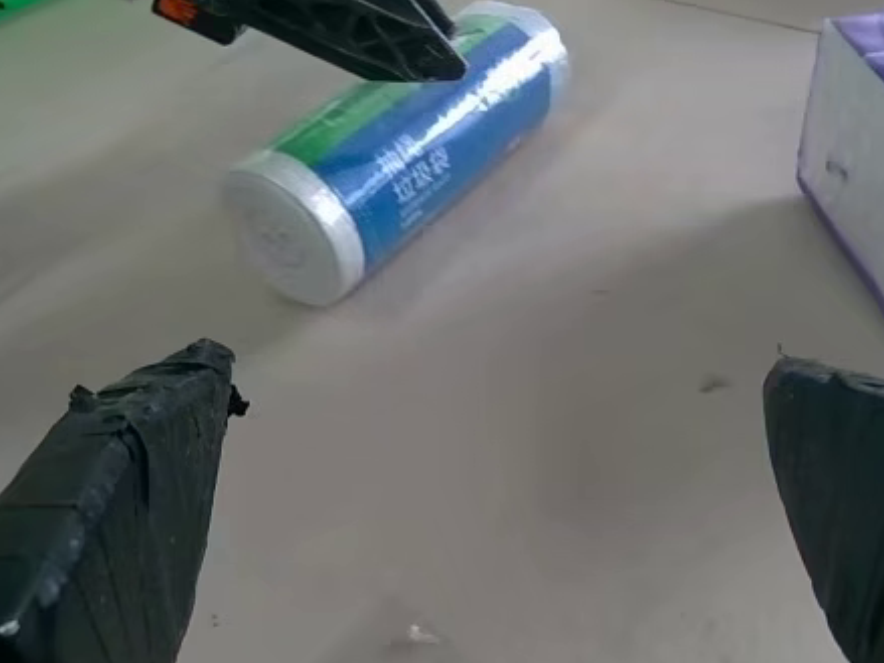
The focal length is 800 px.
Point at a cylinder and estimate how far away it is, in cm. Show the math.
Location: (383, 160)
Opposite edges: (356, 90), (451, 204)
Span in pixels = √((451 − 356)² + (204 − 90)²) = 148 px
Real span ≈ 5.3 cm
Distance = focal length × real span ÷ span in pixels = 800 × 5.3 ÷ 148 = 28.6 cm
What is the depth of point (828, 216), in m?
0.263
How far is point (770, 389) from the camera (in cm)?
10.1
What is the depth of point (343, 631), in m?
0.195
